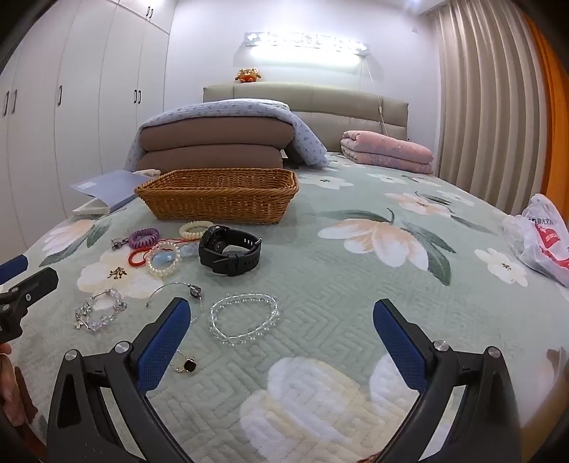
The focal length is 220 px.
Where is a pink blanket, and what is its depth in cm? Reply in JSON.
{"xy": [356, 140], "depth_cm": 127.7}
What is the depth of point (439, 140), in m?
1.71
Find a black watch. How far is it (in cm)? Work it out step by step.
Pixel: (218, 237)
Endpoints: (199, 244), (259, 258)
Span in pixels = sqrt((259 - 199)^2 + (258 - 244)^2) = 62 px
Physical span: about 6.8 cm
Depth = focal length * physical span / span in pixels = 220 * 6.8 / 62 = 24.1 cm
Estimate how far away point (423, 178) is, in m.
1.07
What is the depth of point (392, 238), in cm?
32.4
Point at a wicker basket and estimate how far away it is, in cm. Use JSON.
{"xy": [232, 195], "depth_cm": 30.5}
